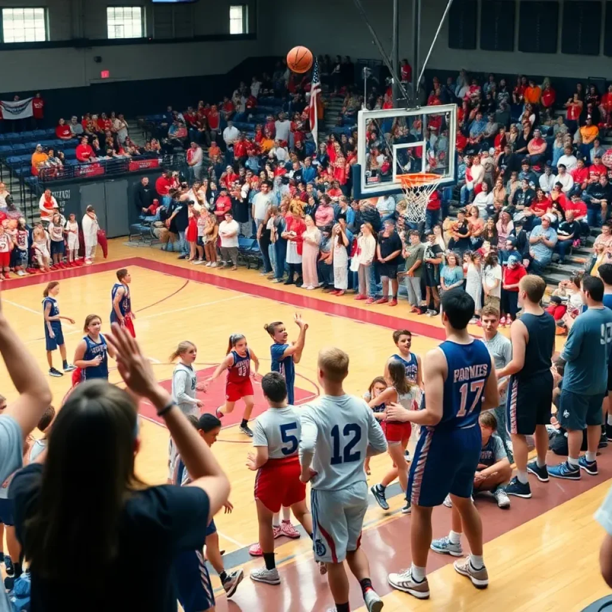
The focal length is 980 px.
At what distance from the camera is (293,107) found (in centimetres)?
2822

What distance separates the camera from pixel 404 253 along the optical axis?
17.7 m

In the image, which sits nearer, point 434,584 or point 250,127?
point 434,584

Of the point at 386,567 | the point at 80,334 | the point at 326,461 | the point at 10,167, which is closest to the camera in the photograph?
the point at 326,461

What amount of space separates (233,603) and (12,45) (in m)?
22.7

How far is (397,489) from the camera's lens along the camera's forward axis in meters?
9.51

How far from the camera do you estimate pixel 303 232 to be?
19062mm

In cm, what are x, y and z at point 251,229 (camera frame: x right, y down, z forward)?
(-121, -172, 2191)

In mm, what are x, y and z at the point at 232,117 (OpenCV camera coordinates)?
(-2162, -5522, 28609)

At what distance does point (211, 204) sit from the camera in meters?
22.5

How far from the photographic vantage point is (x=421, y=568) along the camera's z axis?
6.98m

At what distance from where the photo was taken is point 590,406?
910cm

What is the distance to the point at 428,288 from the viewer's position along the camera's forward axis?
17.3 m

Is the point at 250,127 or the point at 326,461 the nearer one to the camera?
the point at 326,461

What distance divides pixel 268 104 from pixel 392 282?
42.7 feet

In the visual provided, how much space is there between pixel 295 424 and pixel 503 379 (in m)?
3.51

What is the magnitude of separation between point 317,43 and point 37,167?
36.8 ft

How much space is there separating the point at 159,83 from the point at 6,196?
30.4 feet

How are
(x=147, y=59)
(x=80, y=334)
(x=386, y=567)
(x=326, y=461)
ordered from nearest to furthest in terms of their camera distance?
(x=326, y=461)
(x=386, y=567)
(x=80, y=334)
(x=147, y=59)

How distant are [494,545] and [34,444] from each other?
3.95 m

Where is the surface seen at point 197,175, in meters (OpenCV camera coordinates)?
(-2.83, -3.41, 25.50)

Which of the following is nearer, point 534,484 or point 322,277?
point 534,484

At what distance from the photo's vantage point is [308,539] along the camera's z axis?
8445 millimetres
